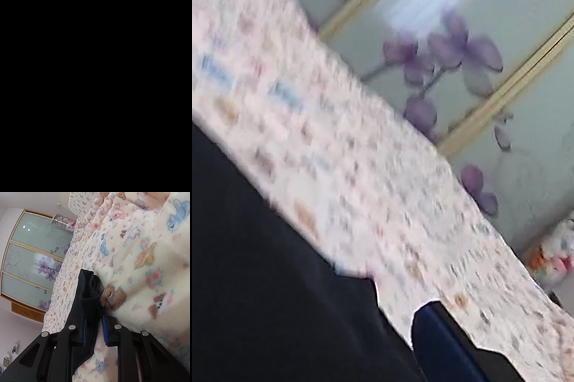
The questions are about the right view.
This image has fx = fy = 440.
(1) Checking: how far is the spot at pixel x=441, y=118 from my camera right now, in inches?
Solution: Approximately 88.2 inches.
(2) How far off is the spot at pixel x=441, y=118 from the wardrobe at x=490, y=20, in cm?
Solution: Approximately 56.7 centimetres.
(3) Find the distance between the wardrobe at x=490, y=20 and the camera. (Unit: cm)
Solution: Approximately 208.9 centimetres.
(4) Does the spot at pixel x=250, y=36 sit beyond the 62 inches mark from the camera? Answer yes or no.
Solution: No.
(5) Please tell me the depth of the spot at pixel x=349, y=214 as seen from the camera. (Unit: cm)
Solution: Approximately 48.9 centimetres.
